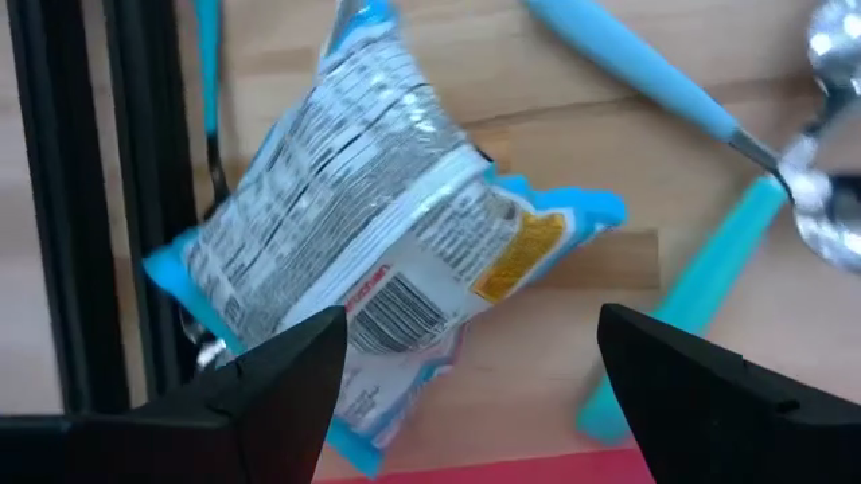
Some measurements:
[request] gripper has to go left to reach the snack packet? Format: JSON
[reply] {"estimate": true}
[request] For alignment with the snack packet, how much vertical motion in the tool frame does the gripper need (cm)? Format: JSON Positive means down.
[reply] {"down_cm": -1.9}
[request] Please tell me the depth of the snack packet as seen from the camera. Use cm. Format: JSON
[reply] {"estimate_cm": 12.7}
